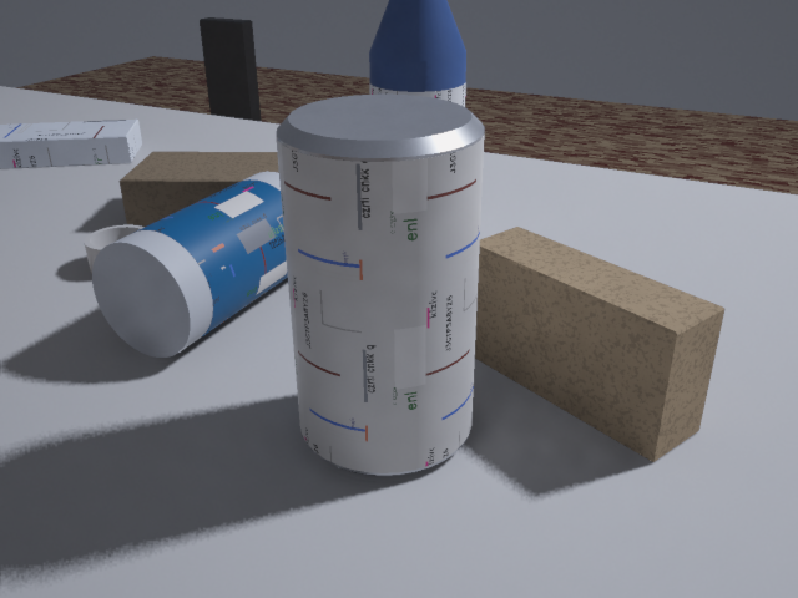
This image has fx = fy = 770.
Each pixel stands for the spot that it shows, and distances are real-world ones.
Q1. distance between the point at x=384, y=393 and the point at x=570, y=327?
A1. 8.2 centimeters

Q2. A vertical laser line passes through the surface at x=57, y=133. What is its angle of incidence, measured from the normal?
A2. 1°

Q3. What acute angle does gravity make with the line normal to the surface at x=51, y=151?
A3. 90°

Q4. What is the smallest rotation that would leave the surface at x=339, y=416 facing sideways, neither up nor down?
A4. 0°

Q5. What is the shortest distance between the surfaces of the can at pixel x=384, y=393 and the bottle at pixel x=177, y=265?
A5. 6.0 centimeters

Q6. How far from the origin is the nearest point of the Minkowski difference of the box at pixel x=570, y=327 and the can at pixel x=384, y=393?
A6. 2.8 centimeters

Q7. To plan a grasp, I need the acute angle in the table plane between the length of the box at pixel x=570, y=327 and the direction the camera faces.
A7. 39°

